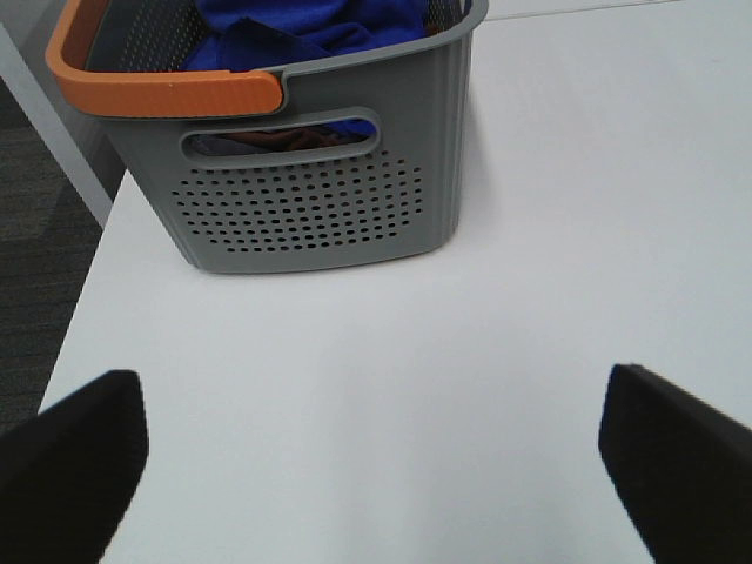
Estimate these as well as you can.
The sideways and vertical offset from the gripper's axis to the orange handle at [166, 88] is 11 centimetres left and 5 centimetres up.
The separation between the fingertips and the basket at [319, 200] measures 28 centimetres.
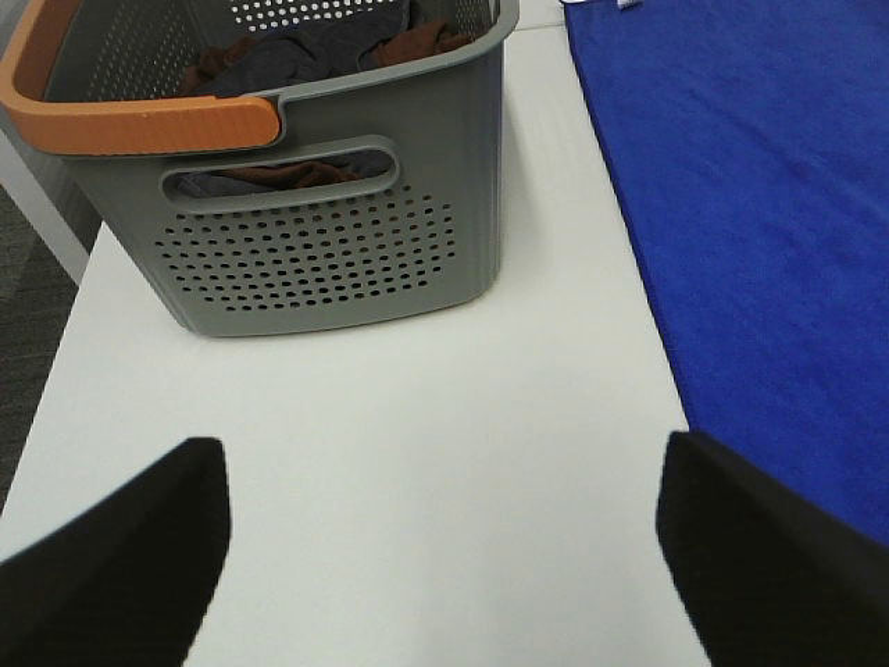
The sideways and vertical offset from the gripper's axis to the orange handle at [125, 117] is 14 centimetres left and 4 centimetres up.
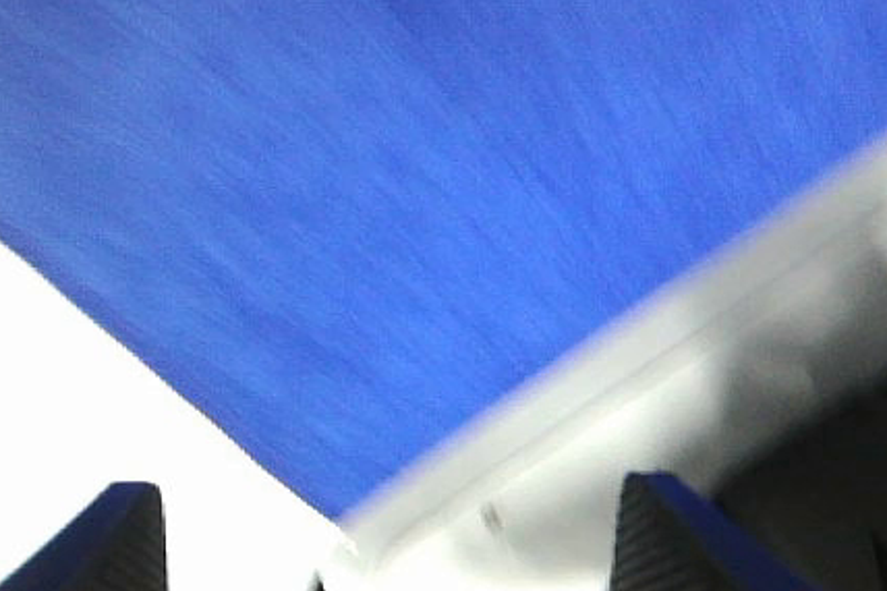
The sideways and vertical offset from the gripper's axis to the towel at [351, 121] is 1 centimetre left and 3 centimetres up.
